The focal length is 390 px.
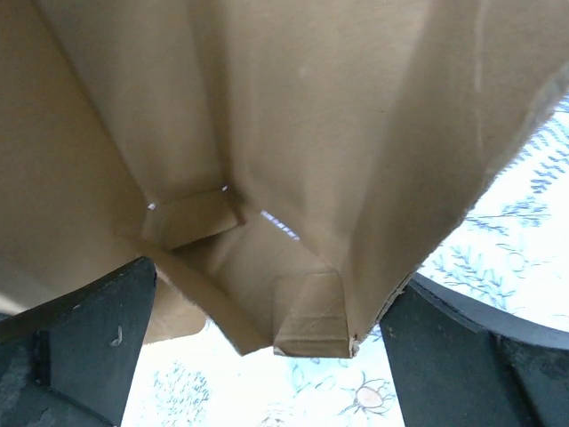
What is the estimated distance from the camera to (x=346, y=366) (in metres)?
0.203

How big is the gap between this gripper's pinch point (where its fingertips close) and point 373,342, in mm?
91

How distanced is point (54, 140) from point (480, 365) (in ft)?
0.450

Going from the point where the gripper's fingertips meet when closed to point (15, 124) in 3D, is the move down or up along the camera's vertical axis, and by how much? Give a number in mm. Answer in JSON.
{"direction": "up", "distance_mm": 47}

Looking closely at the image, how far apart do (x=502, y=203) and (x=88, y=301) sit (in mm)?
202

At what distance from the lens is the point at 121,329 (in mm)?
112

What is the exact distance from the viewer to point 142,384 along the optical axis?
0.227m

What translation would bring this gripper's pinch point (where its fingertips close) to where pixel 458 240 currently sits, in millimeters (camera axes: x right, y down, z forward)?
(101, -6, 59)

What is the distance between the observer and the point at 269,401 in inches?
8.14

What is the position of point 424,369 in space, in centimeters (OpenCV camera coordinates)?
(3.6, 4.1, 10.2)

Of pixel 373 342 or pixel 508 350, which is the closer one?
pixel 508 350

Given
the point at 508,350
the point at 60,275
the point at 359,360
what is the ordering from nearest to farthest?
the point at 508,350, the point at 60,275, the point at 359,360

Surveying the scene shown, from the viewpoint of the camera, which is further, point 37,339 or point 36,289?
point 36,289

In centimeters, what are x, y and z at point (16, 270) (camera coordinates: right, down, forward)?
(-8.0, 1.7, 10.9)

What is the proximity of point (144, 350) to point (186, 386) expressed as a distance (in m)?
0.036

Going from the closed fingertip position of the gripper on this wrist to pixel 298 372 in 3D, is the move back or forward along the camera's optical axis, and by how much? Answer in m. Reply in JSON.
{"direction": "forward", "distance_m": 0.059}

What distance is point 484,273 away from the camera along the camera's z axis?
0.201 m

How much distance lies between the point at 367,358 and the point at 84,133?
170 millimetres

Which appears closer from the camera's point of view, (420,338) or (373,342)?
(420,338)

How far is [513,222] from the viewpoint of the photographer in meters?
0.204

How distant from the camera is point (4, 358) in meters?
0.062

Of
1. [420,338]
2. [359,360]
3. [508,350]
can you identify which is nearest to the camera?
[508,350]

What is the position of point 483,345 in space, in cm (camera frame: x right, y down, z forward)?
(3.8, 2.5, 7.4)

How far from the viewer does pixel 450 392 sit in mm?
88

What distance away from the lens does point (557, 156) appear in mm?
209
